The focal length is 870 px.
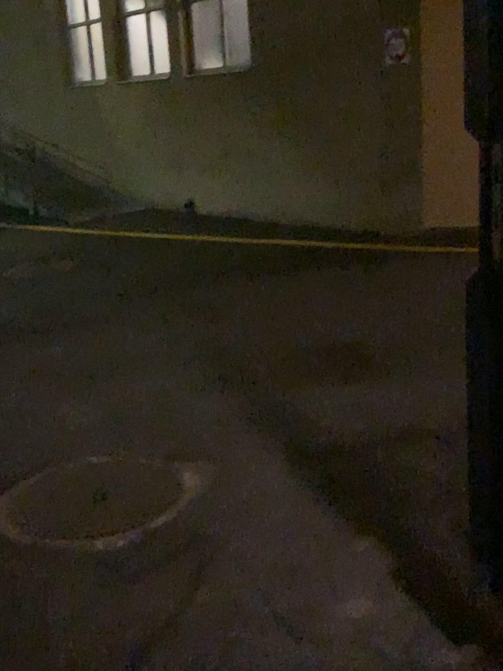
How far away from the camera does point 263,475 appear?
11.7 feet

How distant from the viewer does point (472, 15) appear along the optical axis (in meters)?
1.86

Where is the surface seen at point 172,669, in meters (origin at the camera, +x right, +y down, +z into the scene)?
(-0.21, 0.88, 2.37)

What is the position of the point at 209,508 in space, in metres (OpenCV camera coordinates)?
(-0.16, 0.64, 3.29)

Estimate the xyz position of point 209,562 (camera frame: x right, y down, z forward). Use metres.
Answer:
(-0.14, 0.74, 2.90)

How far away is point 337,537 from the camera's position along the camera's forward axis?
9.99 ft

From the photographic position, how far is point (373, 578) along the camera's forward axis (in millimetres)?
2785

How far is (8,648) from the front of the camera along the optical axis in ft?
8.19

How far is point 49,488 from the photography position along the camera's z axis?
11.7ft

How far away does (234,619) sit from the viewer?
2.58 m

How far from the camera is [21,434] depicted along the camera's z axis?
4.19 metres

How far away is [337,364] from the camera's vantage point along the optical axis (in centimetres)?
502
